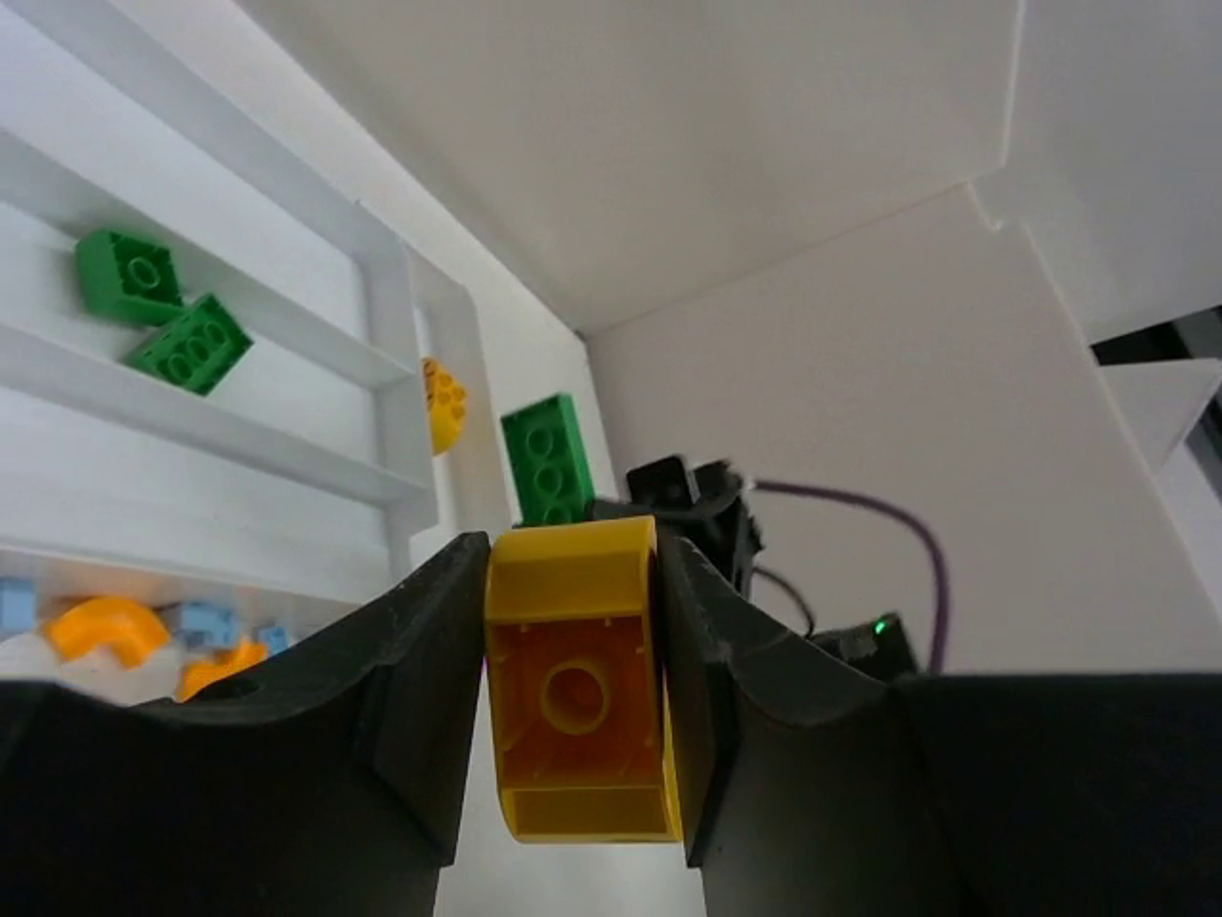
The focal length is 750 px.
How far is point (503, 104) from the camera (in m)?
0.64
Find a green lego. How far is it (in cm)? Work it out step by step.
Pixel: (545, 447)
Edges: (511, 470), (584, 454)
Span in pixels = √((584 − 511)² + (470 − 454)²) = 75 px
Physical span ≈ 3.1 cm
Distance = focal length × physical span / span in pixels = 750 × 3.1 / 75 = 31.0 cm
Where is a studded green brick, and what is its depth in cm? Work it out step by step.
Pixel: (128, 281)
Edges: (116, 234), (139, 323)
Span in pixels = √((139 − 116)² + (323 − 234)²) = 92 px
Physical span ≈ 3.7 cm
Distance = focal length × physical span / span in pixels = 750 × 3.7 / 92 = 30.2 cm
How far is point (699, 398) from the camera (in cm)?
94.7
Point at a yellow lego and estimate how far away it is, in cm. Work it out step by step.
Pixel: (575, 679)
Edges: (565, 526), (591, 842)
Span in pixels = √((591 − 565)² + (842 − 526)²) = 317 px
Physical span ≈ 5.6 cm
Distance = focal length × physical span / span in pixels = 750 × 5.6 / 317 = 13.2 cm
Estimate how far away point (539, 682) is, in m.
0.13
